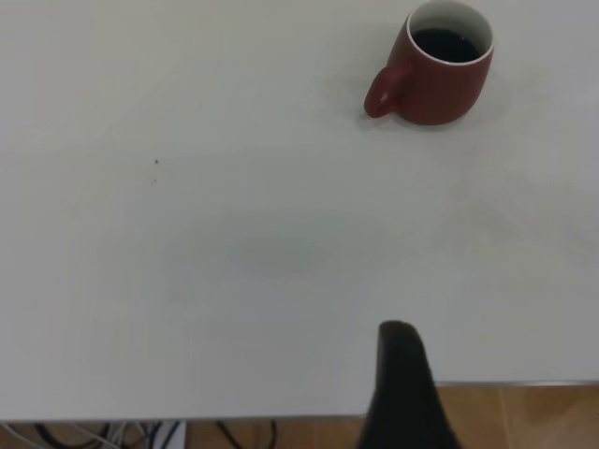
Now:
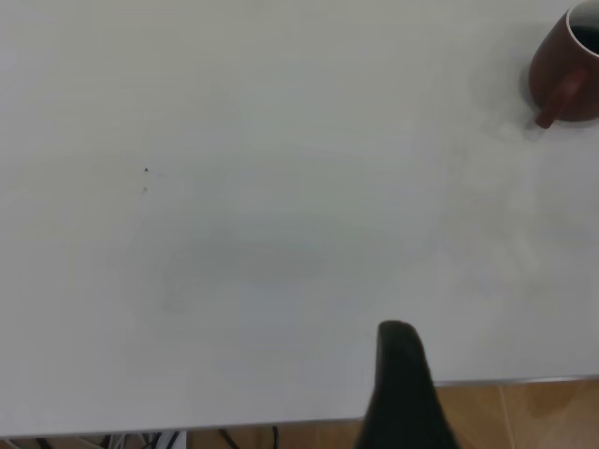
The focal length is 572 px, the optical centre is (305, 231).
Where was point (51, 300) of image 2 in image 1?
[54, 287]
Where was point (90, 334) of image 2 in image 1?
[92, 322]
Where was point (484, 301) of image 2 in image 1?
[488, 303]
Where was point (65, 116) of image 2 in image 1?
[75, 104]
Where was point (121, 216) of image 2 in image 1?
[127, 205]
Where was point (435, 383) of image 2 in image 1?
[437, 384]
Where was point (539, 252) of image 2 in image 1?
[545, 255]
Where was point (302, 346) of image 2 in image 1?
[304, 341]
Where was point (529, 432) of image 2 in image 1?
[527, 437]
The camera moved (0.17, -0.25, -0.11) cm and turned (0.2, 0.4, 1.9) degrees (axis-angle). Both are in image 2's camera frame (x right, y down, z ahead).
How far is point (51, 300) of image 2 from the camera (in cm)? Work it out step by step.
In image 1: (54, 287)
Lens distortion: small
With the camera's turn undone = (54, 287) rotated by (-0.2, -0.4, -1.9) degrees = (51, 298)
Shift in y = 298 - 300 = -2 px, too small to triangulate
Depth by eye ≈ 48.2 cm
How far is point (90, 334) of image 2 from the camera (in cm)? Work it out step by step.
In image 1: (92, 322)
Lens distortion: small
With the camera's turn undone = (92, 322) rotated by (-0.2, -0.4, -1.9) degrees = (90, 331)
Shift in y = 331 - 334 = -3 px, too small to triangulate
Depth by eye ≈ 47.0 cm
